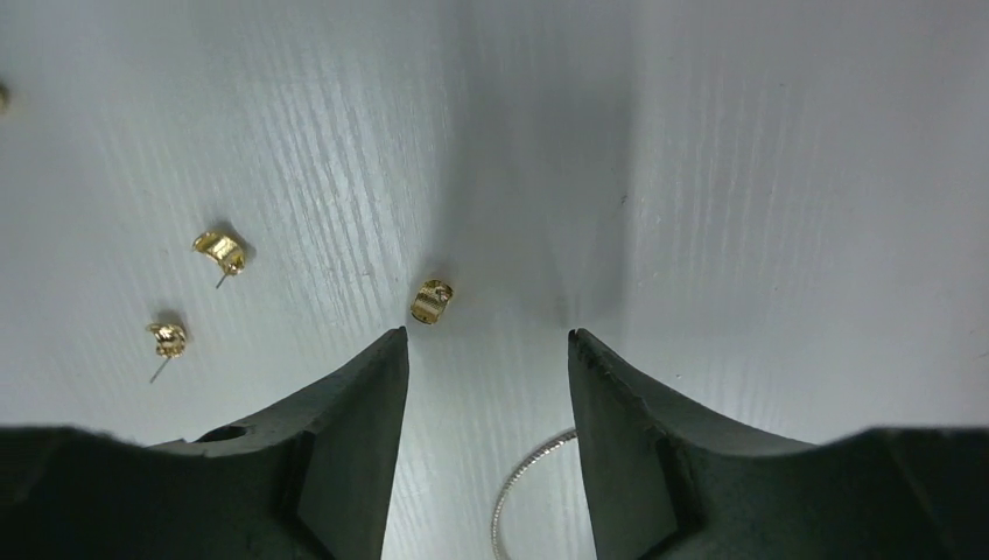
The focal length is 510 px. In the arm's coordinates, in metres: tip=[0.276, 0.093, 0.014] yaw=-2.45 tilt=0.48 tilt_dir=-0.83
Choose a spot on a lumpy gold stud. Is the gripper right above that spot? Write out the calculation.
Lumpy gold stud: pixel (169, 333)
Going straight down, the gripper lands at: (487, 327)
Gap right in the picture: about -0.100 m
Gap up in the picture: about -0.002 m
Picture right, in the arm's axes = (cos(yaw), sin(yaw)) = (cos(-2.45), sin(-2.45)) = (-0.770, -0.638)
Picture up, in the arm's axes = (-sin(yaw), cos(yaw)) = (0.638, -0.770)
Move = gap right * picture right + gap up * picture up = -0.100 * (-0.770, -0.638) + (-0.002) * (0.638, -0.770) = (0.076, 0.065) m
Target = tip + move = (0.276, 0.093) + (0.076, 0.065) = (0.352, 0.158) m
Length of the move = sqrt(0.076^2 + 0.065^2) = 0.100 m
Lined up (within 0.02 m)? 0.100 >= 0.02, so no
